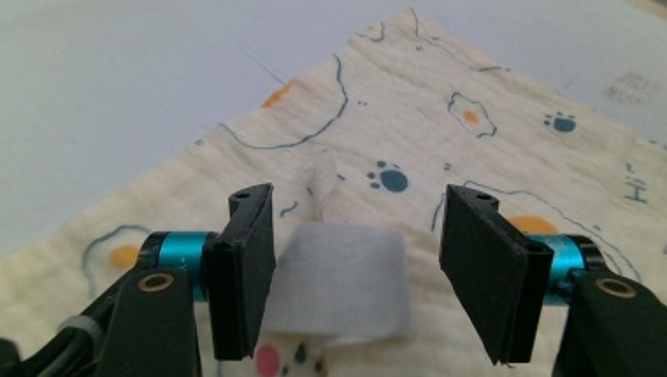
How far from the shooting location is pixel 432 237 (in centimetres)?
15.2

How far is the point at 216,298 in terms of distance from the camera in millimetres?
71

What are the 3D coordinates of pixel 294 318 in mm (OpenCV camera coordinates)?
(-11, 35, 101)

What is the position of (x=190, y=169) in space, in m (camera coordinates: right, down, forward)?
(-0.057, -0.008, 0.151)

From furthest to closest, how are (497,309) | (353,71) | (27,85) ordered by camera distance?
(353,71) > (27,85) > (497,309)

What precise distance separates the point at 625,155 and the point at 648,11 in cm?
22.3

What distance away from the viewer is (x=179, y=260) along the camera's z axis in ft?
0.244

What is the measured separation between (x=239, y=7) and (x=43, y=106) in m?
0.123

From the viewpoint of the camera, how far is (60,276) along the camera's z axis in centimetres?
11.6

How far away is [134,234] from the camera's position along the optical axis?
0.425ft

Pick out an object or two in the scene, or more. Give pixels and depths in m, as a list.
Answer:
- small white label [344,290]: 0.111 m
- cloth [439,109]: 0.203 m

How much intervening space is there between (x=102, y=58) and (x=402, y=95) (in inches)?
5.93

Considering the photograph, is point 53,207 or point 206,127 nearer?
point 53,207

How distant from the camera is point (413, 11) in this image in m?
0.264

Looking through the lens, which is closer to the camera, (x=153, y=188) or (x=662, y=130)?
(x=153, y=188)

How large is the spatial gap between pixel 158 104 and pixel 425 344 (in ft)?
0.484

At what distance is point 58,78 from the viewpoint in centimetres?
16.8

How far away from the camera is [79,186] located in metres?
0.137
